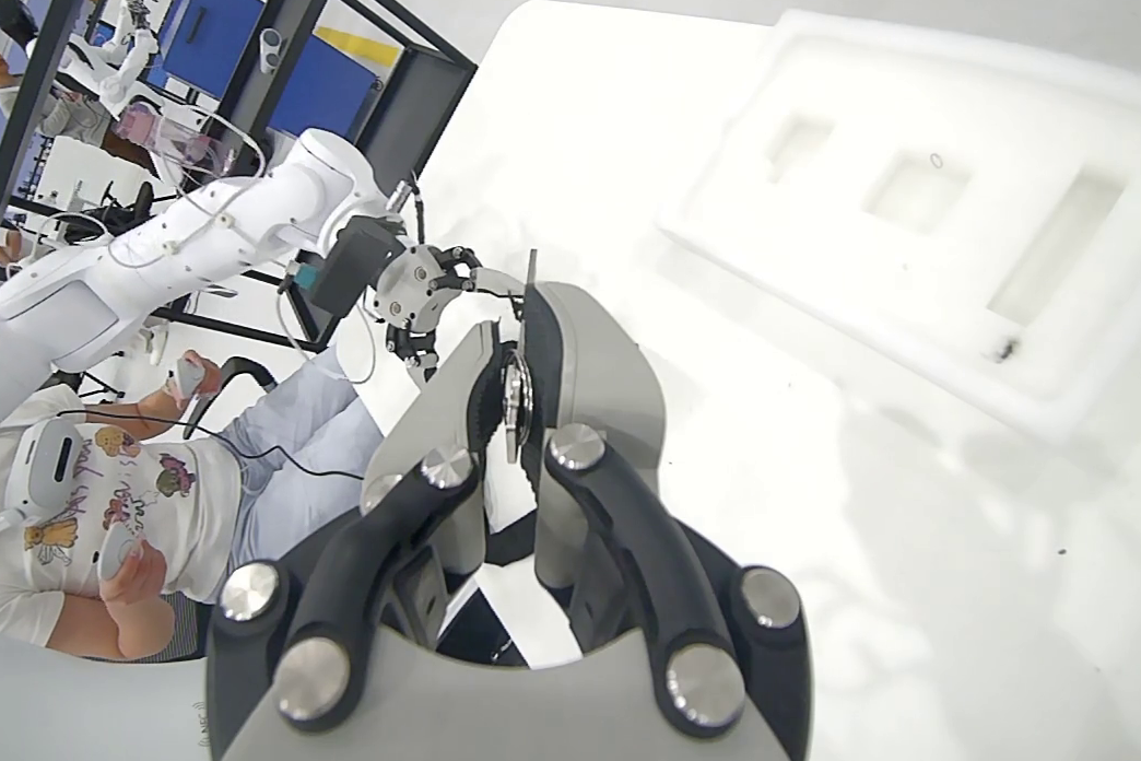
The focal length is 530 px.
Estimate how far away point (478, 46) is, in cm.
167.3
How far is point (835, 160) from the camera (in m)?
0.37
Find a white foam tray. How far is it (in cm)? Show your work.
Location: (951, 199)
Endpoints: (870, 345), (1032, 50)
Size in the image = sqrt((1032 - 870)**2 + (345 - 50)**2) = 337 px
Real size ~ 20.7 cm
Depth = focal length * real size / size in the image = 530 * 20.7 / 337 = 32.6 cm
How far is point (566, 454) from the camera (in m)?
0.09
